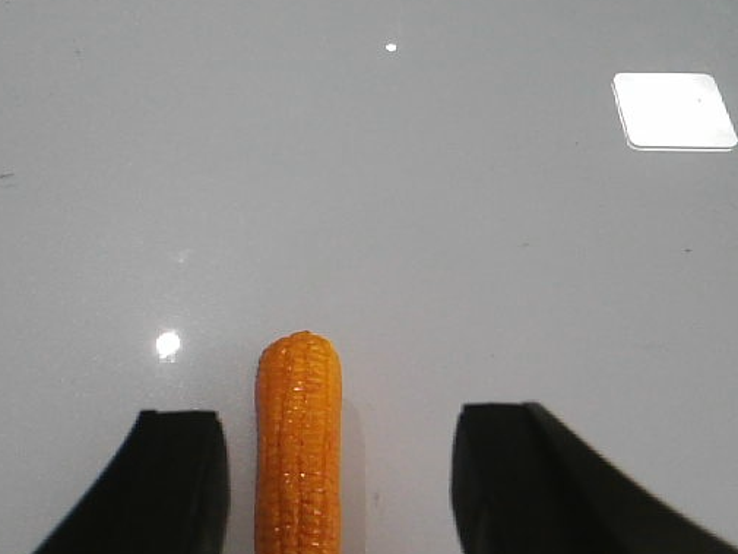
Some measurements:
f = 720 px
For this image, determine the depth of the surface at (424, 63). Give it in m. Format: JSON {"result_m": 0.556}
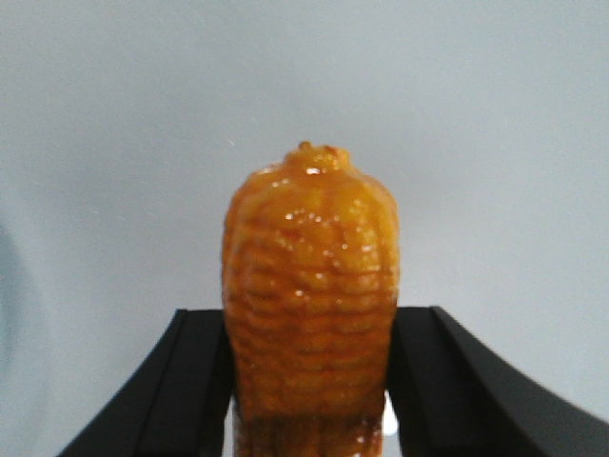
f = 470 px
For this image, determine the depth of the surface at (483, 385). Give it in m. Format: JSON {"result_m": 0.082}
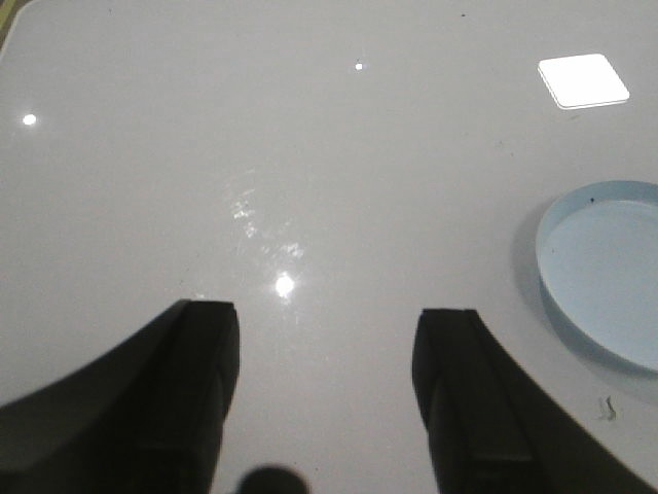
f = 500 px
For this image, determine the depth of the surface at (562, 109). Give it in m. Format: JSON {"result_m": 0.556}
